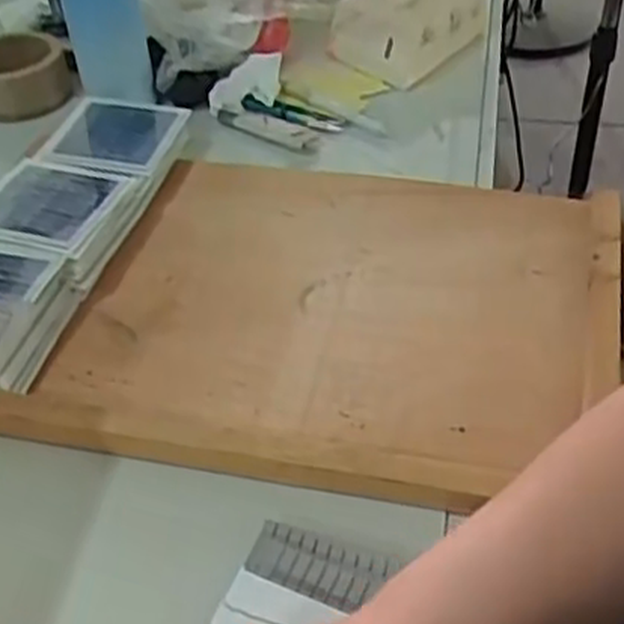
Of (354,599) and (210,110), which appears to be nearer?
(354,599)

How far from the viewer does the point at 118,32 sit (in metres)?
0.815

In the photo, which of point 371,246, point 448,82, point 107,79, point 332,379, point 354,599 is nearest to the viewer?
point 354,599

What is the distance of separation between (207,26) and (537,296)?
1.455ft

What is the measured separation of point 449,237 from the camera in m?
0.661

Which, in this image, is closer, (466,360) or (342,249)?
(466,360)

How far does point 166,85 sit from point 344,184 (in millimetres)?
256

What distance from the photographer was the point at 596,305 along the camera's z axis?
611 mm

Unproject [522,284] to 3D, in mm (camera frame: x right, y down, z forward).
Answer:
(146, -19, 629)

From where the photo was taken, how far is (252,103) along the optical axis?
2.810ft

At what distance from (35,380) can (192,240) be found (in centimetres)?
17.2

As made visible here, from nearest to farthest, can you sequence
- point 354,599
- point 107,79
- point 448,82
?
point 354,599, point 107,79, point 448,82

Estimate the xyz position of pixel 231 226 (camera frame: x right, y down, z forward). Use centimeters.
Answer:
(-6.4, -6.8, 72.8)

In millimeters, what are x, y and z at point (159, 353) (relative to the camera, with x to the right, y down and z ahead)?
(-101, 27, 603)

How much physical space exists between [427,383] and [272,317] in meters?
0.122

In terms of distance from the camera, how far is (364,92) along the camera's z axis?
0.891 meters

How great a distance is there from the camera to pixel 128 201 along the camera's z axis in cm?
70.0

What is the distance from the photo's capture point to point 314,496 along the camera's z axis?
0.528 m

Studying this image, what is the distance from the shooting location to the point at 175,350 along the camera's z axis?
0.606 metres

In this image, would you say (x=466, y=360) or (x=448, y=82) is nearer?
(x=466, y=360)

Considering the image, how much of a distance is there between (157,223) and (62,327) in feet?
0.446

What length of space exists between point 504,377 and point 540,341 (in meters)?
0.041

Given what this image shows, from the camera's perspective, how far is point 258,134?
32.44 inches
